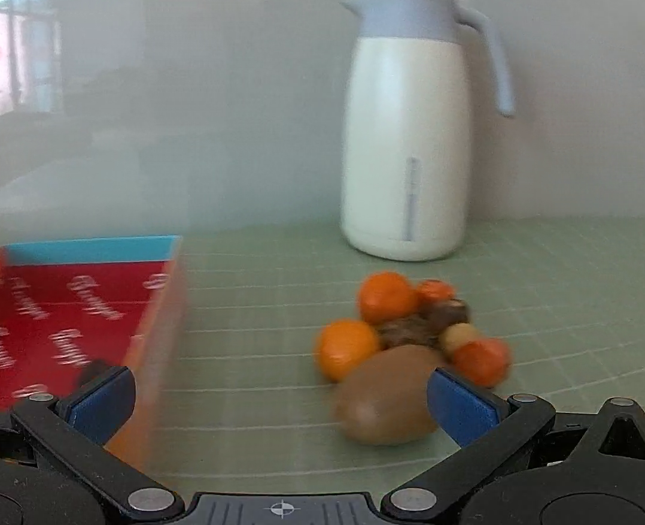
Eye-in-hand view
What's the distance to the spot at [289, 491] from the camera position? (in centimetres) Reply in plain English.
=> Depth: 19.0 cm.
Any idea how far the smooth jug @ [409, 129] is from the glossy cardboard box @ [55, 321]? (in centimetres) Reply in plain English.
=> My estimate is 33.8 cm.
whether the spot at [596, 328] is farther from the viewer than the smooth jug @ [409, 129]
(Y/N)
=> N
How long would a straight line from the spot at [289, 491] to the spot at [589, 368] be? (in centimetres) Reply in plain English.
=> ~21.9 cm
For my depth test, please say which of the spot at [91, 455] and the glossy cardboard box @ [55, 321] is the farther object. Reply in plain English.
=> The glossy cardboard box @ [55, 321].
Can you tell how much farther the camera is from the spot at [472, 189] than from the spot at [589, 368]? (in centimetres) Reply in plain English.
=> It's 27.0 cm deeper.
I want to know how far the spot at [41, 139] is from the camera. (in centimetres) Reply in plain English.
=> Roughly 45.6 cm.
